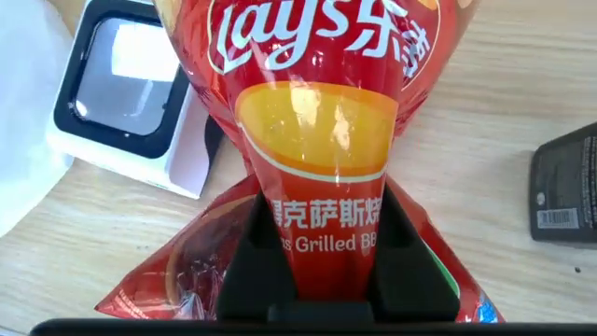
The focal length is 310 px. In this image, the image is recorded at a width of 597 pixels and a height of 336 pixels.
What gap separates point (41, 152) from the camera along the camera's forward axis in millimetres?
218

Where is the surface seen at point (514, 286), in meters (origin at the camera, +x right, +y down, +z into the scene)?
(0.146, 0.080, 0.205)

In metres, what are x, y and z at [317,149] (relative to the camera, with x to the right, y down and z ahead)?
(0.004, -0.004, 0.063)

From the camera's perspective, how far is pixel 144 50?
18.9cm

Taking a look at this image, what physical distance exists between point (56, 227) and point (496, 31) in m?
0.38

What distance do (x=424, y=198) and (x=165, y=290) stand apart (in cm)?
17.9

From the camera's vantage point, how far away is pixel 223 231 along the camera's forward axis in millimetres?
109

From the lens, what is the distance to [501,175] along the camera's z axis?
0.21 meters

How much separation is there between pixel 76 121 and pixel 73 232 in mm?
102

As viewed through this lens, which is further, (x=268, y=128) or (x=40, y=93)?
(x=40, y=93)

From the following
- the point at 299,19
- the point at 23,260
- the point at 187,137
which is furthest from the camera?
the point at 23,260

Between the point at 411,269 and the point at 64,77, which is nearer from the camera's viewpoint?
the point at 411,269

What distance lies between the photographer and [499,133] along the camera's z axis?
0.22 metres

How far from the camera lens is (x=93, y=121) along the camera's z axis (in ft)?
0.62

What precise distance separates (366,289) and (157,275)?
0.07 metres

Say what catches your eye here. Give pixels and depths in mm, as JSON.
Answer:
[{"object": "small black labelled box", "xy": [564, 187], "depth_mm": 170}]

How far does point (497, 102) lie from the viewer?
22.4 centimetres

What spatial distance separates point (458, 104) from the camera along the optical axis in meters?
0.23
